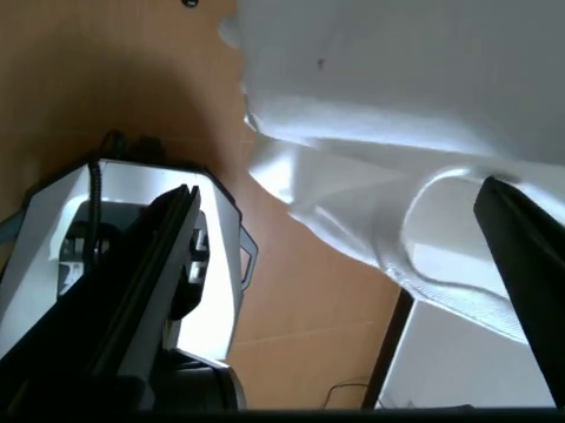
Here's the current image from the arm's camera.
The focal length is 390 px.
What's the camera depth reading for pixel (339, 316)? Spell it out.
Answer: One hundred sixty-eight centimetres
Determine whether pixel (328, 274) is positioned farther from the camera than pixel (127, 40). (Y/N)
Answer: Y
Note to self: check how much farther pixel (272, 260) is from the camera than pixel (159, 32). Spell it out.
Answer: Forty-four centimetres
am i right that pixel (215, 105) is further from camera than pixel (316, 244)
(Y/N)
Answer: N
